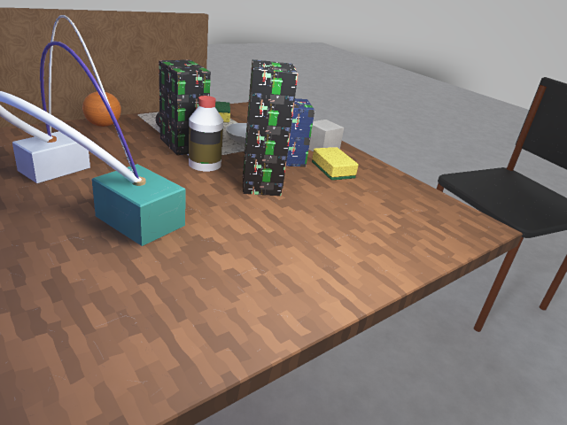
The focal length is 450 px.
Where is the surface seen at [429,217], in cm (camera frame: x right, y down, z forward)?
(25.7, 0.9, 80.1)

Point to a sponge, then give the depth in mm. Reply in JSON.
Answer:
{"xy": [334, 163], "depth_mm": 880}

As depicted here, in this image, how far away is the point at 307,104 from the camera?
88.7cm

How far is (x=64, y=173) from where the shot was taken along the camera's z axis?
77.0cm

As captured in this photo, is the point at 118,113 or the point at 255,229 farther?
the point at 118,113

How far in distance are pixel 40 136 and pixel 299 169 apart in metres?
0.464

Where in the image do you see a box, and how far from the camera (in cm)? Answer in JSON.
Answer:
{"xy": [268, 127], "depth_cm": 73.6}

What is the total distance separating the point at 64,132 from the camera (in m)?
0.575

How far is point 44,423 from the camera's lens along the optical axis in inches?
15.41

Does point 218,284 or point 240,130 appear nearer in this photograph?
point 218,284

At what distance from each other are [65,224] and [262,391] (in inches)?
36.47

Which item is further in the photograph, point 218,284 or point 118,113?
point 118,113

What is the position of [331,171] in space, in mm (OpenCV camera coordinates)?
(93, -80, 878)

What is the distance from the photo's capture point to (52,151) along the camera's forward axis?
0.739 m

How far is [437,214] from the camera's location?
81.4 centimetres

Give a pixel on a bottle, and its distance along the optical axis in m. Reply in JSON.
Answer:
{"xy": [205, 136], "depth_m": 0.819}

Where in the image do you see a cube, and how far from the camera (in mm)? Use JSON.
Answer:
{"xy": [325, 135], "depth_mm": 963}

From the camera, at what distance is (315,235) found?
0.706m

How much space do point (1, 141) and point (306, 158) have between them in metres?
0.585

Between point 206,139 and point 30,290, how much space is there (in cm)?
40.1

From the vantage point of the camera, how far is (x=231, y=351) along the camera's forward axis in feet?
1.593
